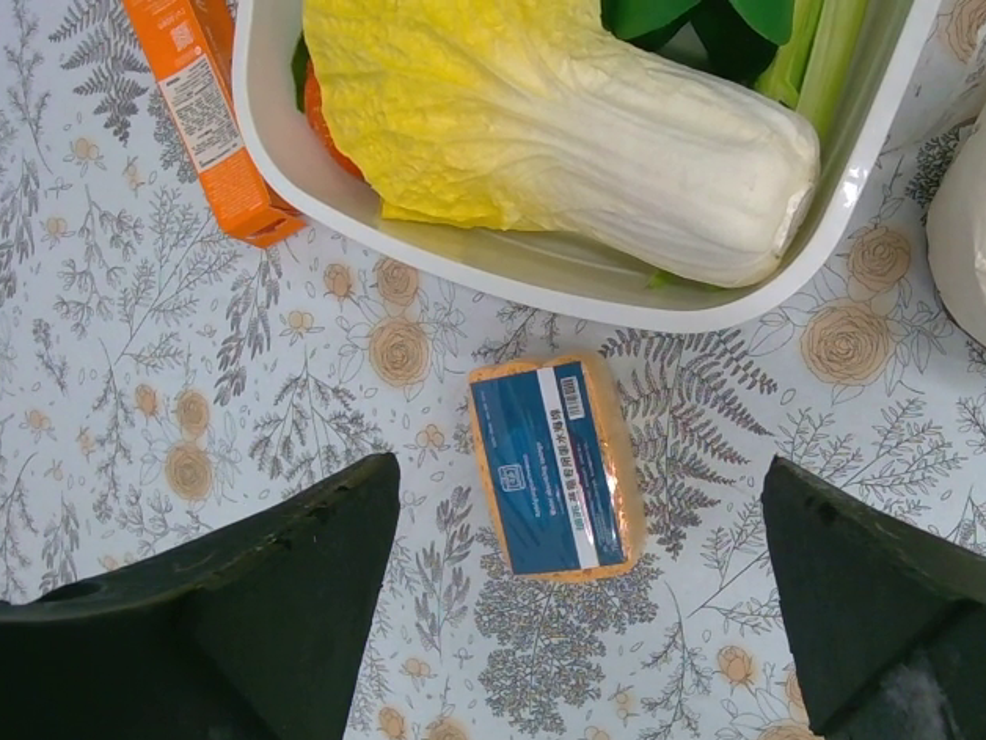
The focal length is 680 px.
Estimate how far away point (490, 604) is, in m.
0.388
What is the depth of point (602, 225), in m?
0.262
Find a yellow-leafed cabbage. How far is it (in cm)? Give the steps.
Pixel: (515, 124)
Endpoints: (316, 73), (815, 175)
Span in pixels = sqrt((815 - 316)**2 + (175 - 73)**2) = 509 px
Actual span ~ 20.1 cm
Depth = focal length * actual span / span in pixels = 680 * 20.1 / 509 = 26.9 cm
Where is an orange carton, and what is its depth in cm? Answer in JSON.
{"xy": [201, 38], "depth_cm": 36.0}
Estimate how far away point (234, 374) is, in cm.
42.0
